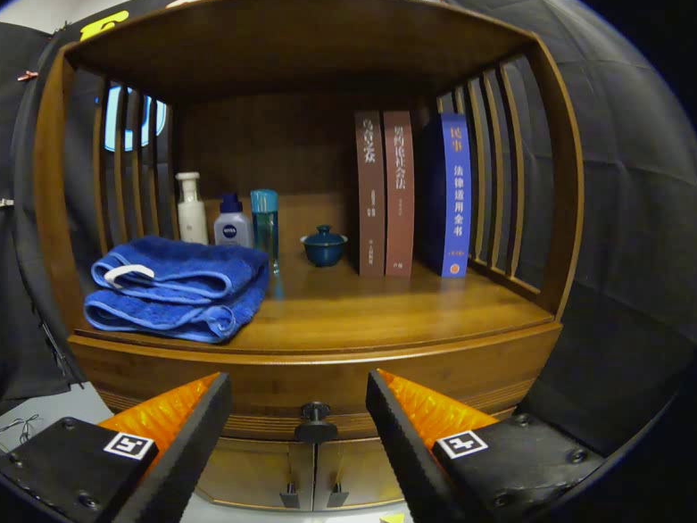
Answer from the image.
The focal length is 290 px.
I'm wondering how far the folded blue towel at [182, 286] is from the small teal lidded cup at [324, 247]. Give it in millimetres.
228
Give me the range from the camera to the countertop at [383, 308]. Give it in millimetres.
313
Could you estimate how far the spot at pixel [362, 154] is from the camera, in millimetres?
371
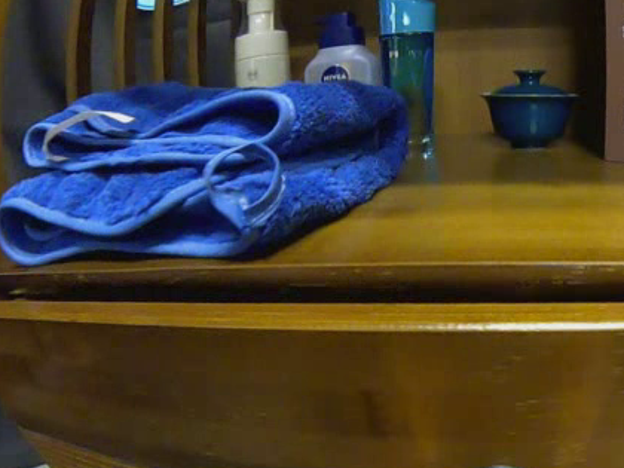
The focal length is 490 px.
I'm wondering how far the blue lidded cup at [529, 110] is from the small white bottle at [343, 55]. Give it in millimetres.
149
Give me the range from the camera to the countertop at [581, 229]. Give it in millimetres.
145
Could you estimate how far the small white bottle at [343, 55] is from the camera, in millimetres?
358
